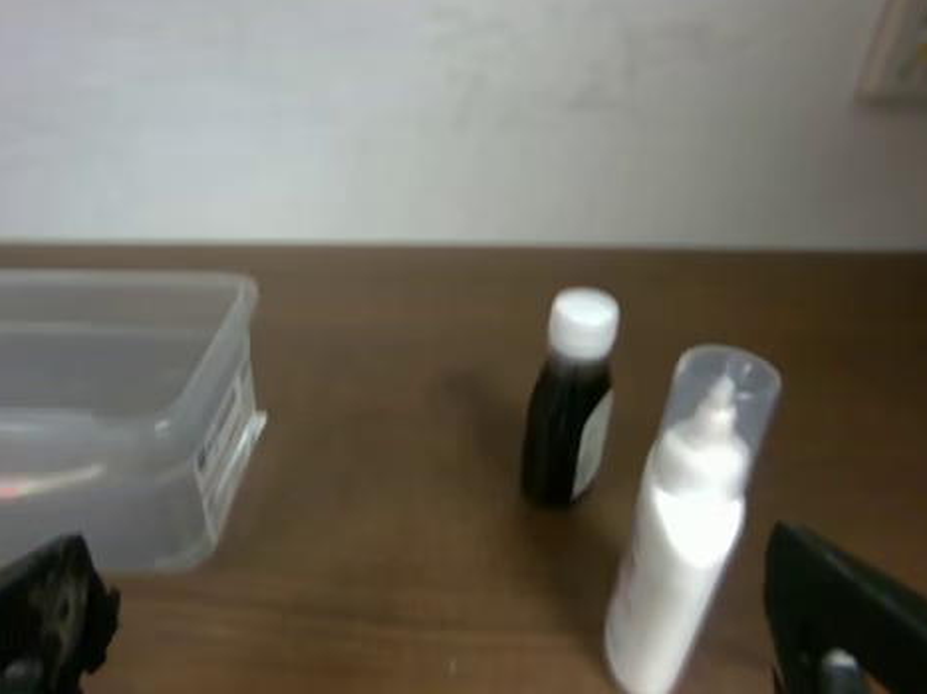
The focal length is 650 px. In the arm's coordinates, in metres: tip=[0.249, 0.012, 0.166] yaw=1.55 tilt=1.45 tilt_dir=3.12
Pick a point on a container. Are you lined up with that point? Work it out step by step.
Container: pixel (14, 405)
Where the gripper would land if lowered vertically: below the image
Error right in the image ≈ -0.259 m
Error up in the image ≈ 0.268 m
Image right, in the arm's axes = (cos(yaw), sin(yaw)) = (cos(1.55), sin(1.55)) = (0.021, 1.000)
Image up, in the arm's axes = (-sin(yaw), cos(yaw)) = (-1.000, 0.021)
Move = error right × image right + error up × image up = -0.259 × (0.021, 1.000) + 0.268 × (-1.000, 0.021) = (-0.273, -0.253) m
Target = tip + move = (0.249, 0.012) + (-0.273, -0.253) = (-0.024, -0.241) m
Length of the move = √((-0.273)² + (-0.253)²) = 0.372 m
Lined up (within 0.02 m)? 0.372 ≥ 0.02, so no
